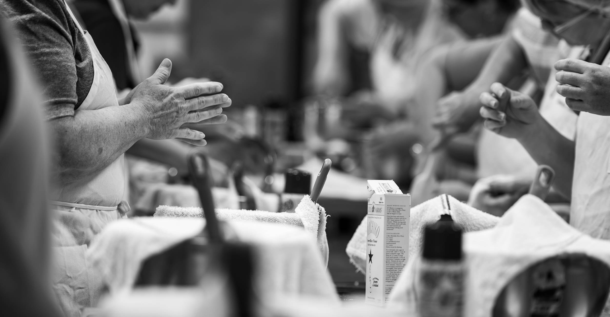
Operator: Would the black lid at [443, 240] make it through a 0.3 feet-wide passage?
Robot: Yes
